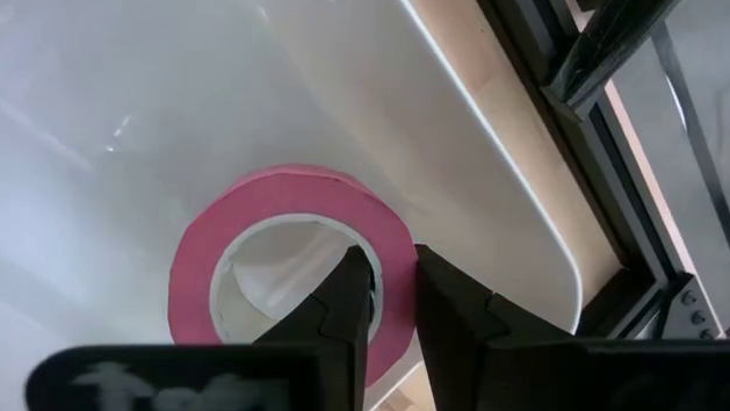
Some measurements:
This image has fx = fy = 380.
greater camera distance (the spot at pixel column 682, row 123, the spot at pixel column 597, row 117) - The spot at pixel column 682, row 123.
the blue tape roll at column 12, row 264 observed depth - No blue tape roll visible.
the spot at pixel column 59, row 318 depth (from camera) - 5.0 inches.
pink tape roll position in the image - column 283, row 265
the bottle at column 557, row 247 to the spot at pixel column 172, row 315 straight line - Not in the image.
